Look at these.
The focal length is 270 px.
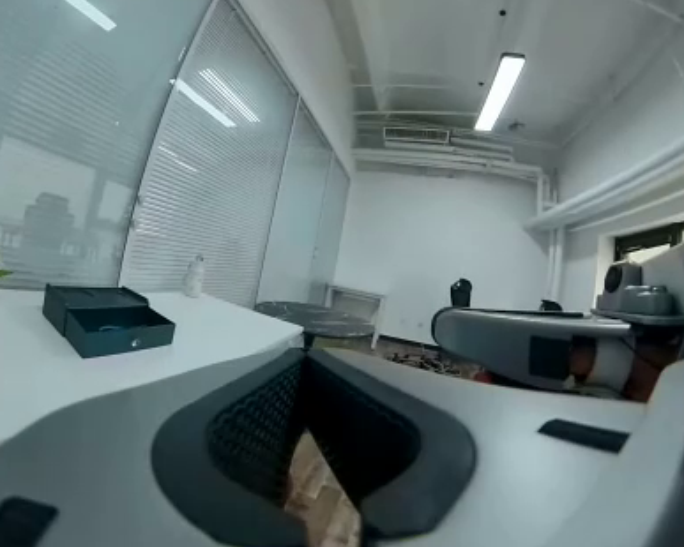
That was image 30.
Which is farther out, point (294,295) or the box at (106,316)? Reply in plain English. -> Measured from the camera, the farther of point (294,295) and the box at (106,316) is point (294,295).
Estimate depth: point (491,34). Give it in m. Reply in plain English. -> Seen from the camera, point (491,34) lies at a depth of 1.83 metres.
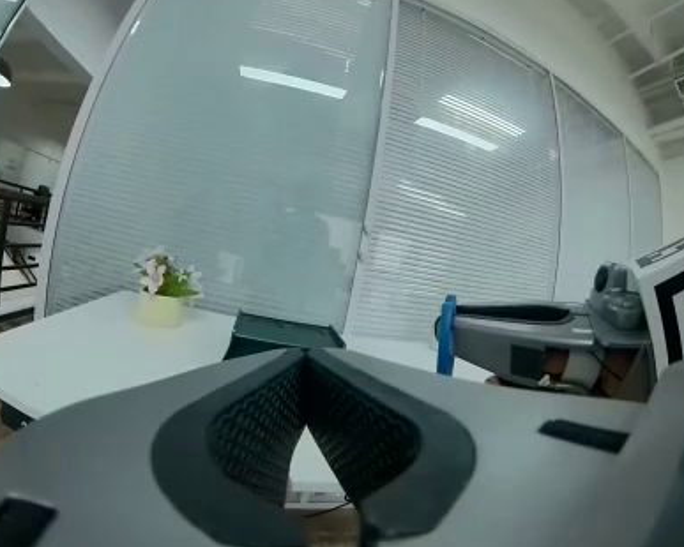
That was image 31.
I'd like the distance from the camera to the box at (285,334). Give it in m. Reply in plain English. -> The estimated depth of the box at (285,334) from the camera is 0.63 metres.
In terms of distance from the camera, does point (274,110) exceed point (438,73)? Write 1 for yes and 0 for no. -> 0
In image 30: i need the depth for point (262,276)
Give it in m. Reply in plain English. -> Point (262,276) has a depth from the camera of 1.99 metres.
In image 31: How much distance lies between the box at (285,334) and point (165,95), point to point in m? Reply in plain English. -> The box at (285,334) and point (165,95) are 0.92 metres apart.
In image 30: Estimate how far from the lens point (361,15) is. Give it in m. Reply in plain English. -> The depth of point (361,15) is 1.81 metres.
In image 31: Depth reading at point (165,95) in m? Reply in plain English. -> The photo places point (165,95) at a depth of 0.70 metres.
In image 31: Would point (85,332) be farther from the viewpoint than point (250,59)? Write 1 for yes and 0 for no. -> 0
